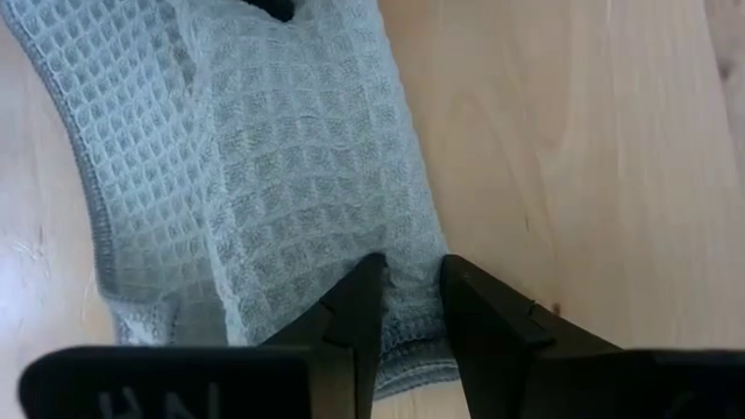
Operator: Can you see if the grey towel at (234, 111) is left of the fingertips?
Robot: yes
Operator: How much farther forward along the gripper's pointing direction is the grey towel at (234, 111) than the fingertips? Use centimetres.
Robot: About 1cm along the axis.
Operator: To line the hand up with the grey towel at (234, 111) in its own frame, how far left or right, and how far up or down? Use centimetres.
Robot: The gripper should go 5cm to the left and 5cm up.
